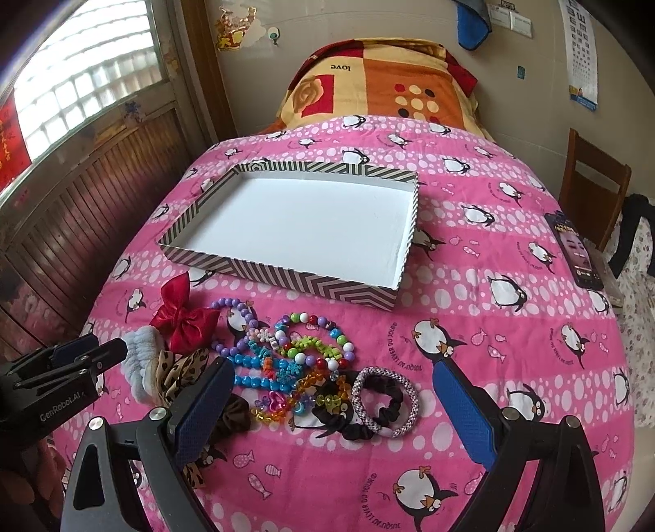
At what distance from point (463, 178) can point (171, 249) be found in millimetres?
478

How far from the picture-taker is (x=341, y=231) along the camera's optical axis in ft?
1.036

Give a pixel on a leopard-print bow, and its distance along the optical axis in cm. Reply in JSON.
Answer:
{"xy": [180, 368], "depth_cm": 18.8}

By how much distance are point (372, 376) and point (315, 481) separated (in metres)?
0.100

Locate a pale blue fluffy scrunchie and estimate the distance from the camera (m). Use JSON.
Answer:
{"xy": [139, 352], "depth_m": 0.198}

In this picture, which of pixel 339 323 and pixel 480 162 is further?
pixel 480 162

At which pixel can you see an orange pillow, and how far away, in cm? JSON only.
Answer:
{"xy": [381, 90], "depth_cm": 48.3}

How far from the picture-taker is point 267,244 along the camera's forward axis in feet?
1.033

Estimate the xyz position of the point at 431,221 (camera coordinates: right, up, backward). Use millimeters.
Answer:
(140, 95, -319)

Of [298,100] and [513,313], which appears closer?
[513,313]

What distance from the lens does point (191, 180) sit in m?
0.455

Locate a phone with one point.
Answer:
(573, 250)

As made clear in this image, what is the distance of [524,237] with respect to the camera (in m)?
0.288

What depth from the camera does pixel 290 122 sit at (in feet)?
1.891

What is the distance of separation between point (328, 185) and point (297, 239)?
135 millimetres

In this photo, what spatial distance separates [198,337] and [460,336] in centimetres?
25.7

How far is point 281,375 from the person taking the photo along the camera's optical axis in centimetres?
20.0

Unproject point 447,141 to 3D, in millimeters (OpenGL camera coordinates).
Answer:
(249, 314, -425)

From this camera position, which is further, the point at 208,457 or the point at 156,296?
the point at 156,296

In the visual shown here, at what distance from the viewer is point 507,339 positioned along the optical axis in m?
0.206

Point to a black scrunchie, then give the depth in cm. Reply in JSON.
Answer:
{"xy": [385, 397], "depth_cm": 19.4}

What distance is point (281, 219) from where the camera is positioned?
34.4cm

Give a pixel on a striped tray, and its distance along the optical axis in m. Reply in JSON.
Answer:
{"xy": [287, 274], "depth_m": 0.243}
